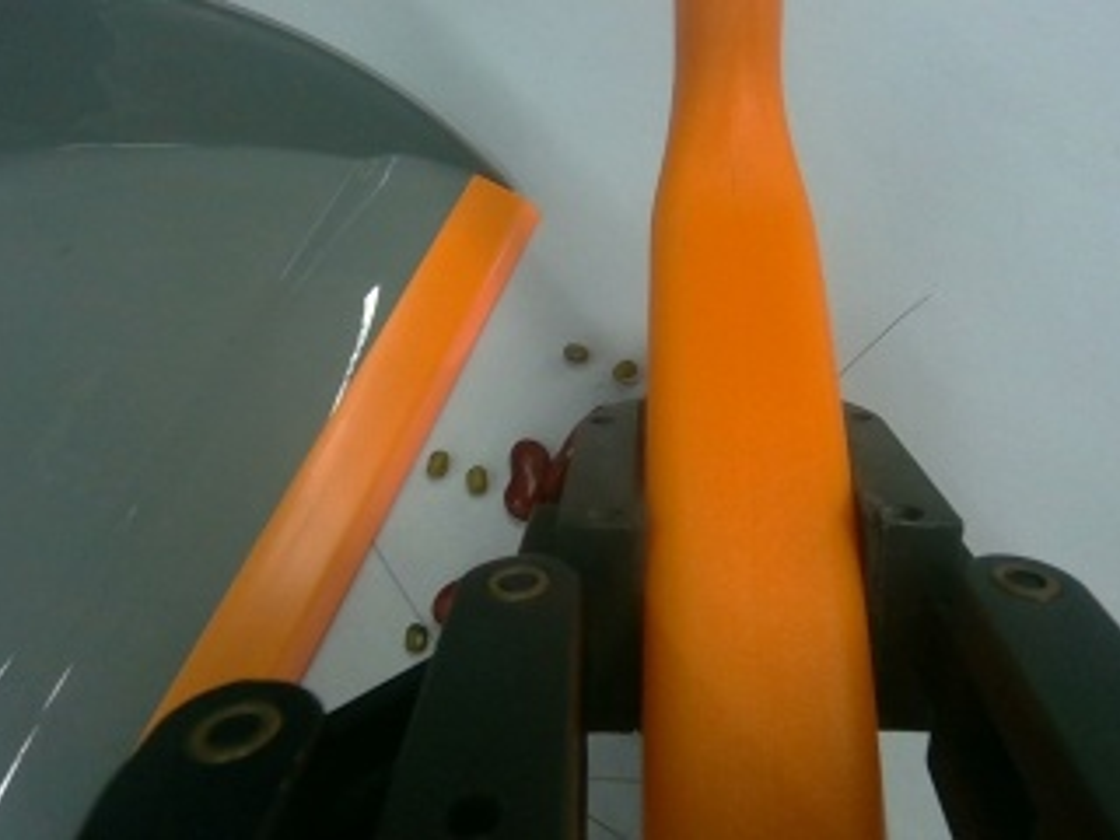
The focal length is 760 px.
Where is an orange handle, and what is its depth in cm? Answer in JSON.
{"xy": [757, 680], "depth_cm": 7.3}
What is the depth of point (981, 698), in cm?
6.5
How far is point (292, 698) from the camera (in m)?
0.061
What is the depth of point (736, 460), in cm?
8.6
